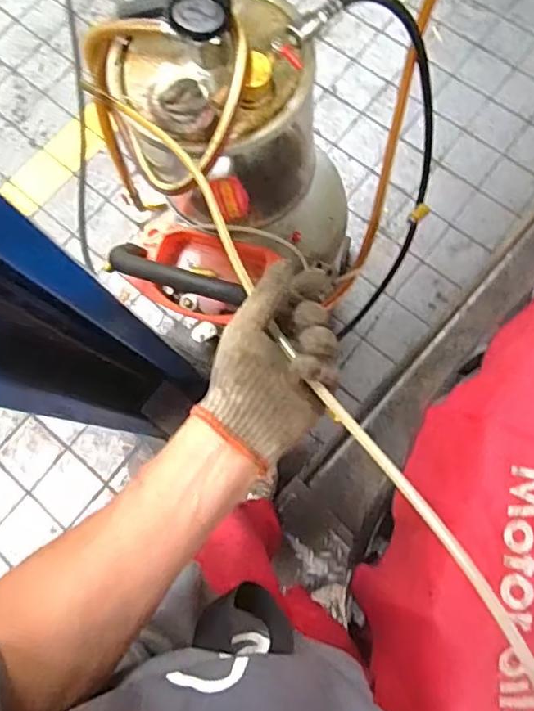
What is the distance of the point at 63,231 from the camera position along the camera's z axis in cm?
178.3

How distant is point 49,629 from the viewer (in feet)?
1.206

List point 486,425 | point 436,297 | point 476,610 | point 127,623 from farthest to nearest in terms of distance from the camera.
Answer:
1. point 436,297
2. point 486,425
3. point 476,610
4. point 127,623

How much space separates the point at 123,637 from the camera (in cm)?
39.5

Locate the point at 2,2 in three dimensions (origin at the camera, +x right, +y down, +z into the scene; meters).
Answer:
(-0.938, -1.253, 1.879)

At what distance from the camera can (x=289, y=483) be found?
1.463 m

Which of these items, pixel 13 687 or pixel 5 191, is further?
pixel 5 191

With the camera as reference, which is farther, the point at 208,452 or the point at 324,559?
the point at 324,559

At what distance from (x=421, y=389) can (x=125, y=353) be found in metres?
0.831

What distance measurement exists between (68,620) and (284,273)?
27.9cm

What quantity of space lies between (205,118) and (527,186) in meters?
1.386

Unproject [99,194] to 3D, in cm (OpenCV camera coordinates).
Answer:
(-54.5, -53.0, 179.6)

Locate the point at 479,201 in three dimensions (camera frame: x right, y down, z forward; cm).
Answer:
(65.9, -47.8, 166.9)

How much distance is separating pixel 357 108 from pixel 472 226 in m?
0.536

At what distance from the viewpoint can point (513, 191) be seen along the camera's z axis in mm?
1655

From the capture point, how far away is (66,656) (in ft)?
1.209

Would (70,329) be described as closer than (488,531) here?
No

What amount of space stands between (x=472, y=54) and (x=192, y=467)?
1.768 m

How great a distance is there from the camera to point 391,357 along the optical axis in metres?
1.648

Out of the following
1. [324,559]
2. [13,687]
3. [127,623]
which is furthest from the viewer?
[324,559]

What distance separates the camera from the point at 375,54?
171.2 cm

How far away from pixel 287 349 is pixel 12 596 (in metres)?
0.253

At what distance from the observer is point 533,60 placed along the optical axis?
1.613 m
